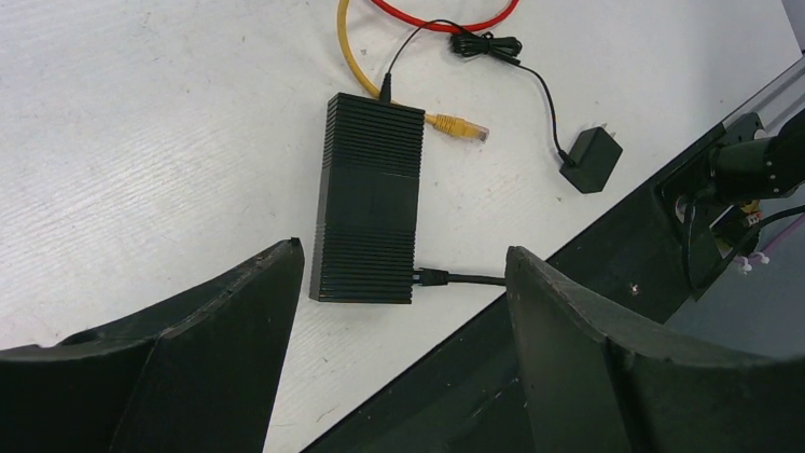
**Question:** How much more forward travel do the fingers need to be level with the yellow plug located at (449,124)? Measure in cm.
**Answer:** 19.6

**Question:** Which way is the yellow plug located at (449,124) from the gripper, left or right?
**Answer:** right

